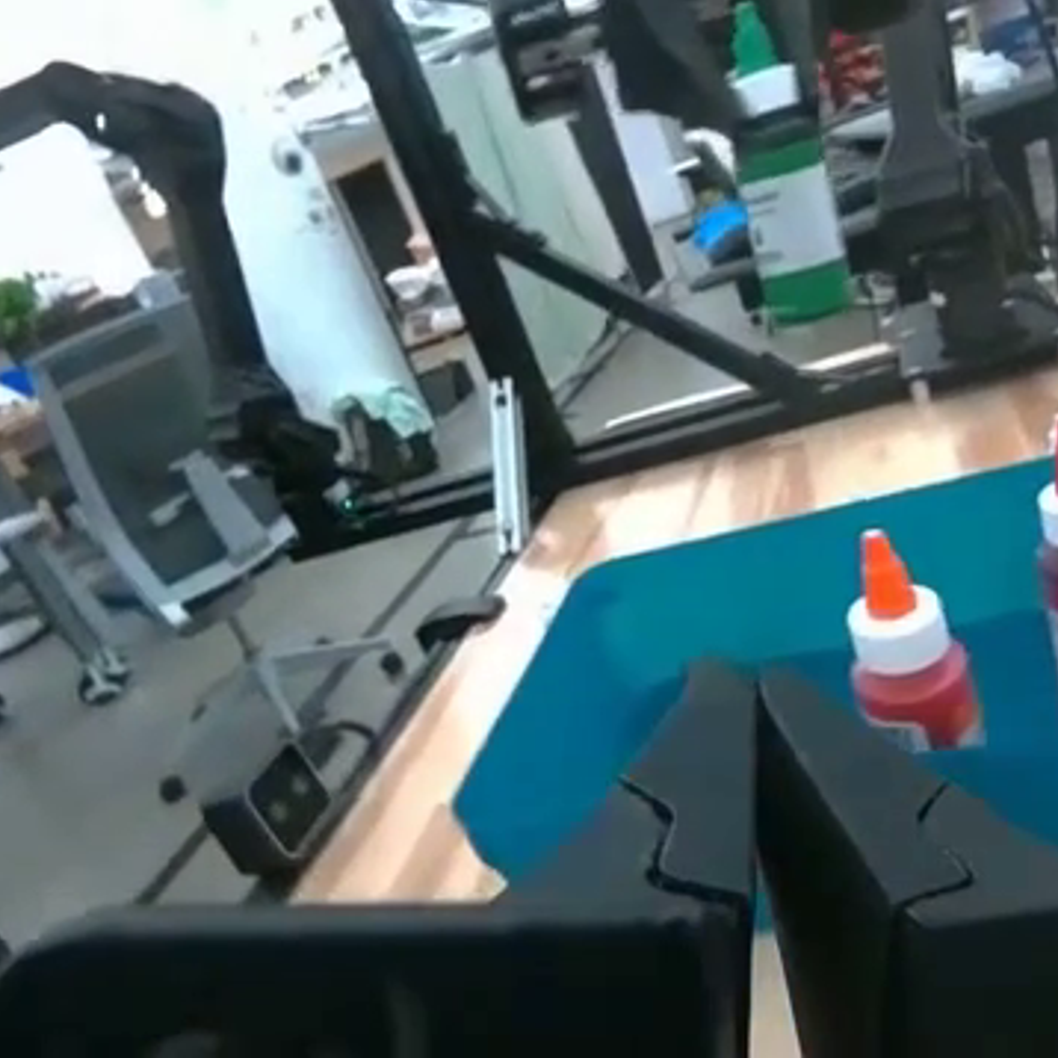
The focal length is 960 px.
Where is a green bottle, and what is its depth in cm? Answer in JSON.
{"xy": [787, 196], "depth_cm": 37.5}
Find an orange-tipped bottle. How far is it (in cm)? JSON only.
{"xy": [911, 678], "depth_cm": 27.4}
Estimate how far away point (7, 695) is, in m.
3.708
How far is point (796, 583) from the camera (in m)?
0.451
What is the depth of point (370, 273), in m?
4.966
